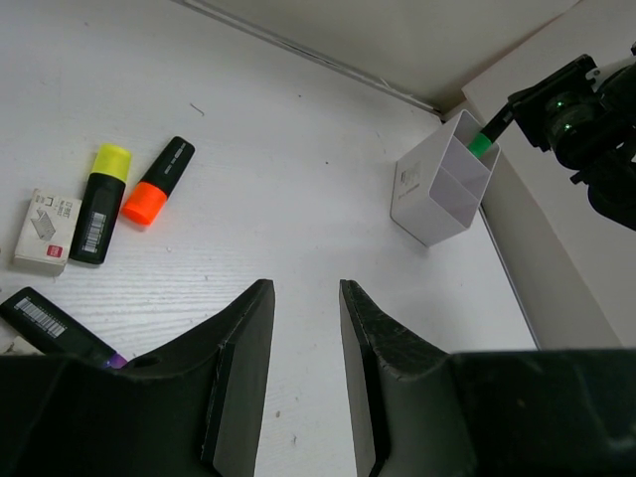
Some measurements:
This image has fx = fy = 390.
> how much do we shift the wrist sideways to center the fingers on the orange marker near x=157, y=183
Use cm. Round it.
Roughly 14 cm left for the orange marker near x=157, y=183.
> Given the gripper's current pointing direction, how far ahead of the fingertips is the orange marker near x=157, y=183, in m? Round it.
Close to 0.17 m.
